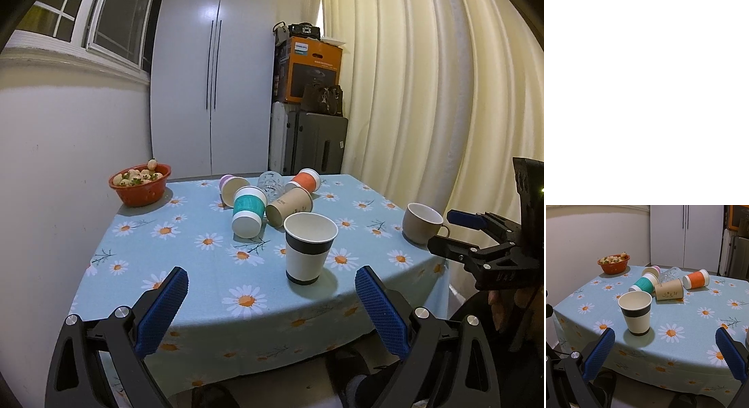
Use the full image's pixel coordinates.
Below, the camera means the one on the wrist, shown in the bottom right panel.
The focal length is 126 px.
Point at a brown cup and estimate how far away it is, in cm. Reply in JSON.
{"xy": [669, 289], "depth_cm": 39.6}
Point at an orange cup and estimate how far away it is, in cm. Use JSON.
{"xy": [696, 279], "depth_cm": 46.7}
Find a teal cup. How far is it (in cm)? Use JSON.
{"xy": [643, 283], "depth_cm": 41.1}
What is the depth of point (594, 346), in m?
0.077
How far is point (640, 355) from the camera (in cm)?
26.5
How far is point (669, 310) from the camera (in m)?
0.379
